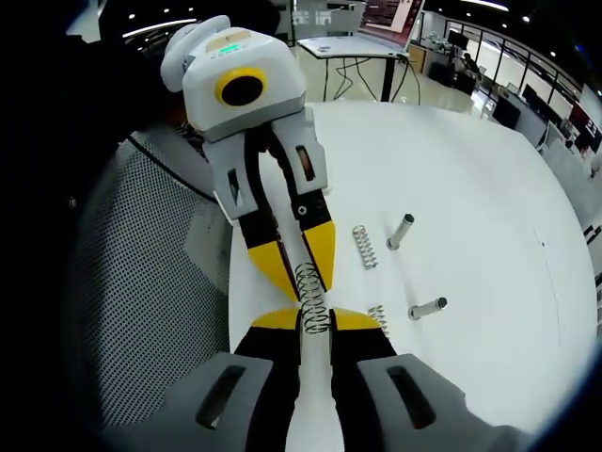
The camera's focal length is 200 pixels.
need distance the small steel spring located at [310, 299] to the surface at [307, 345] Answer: 82 millimeters
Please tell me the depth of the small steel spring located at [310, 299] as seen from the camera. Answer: 131 millimeters
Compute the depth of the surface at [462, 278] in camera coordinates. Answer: 194 millimeters
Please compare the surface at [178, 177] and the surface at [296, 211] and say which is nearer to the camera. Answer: the surface at [296, 211]
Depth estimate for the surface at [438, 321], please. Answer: 171 millimeters
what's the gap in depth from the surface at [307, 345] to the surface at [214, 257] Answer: 68 millimeters
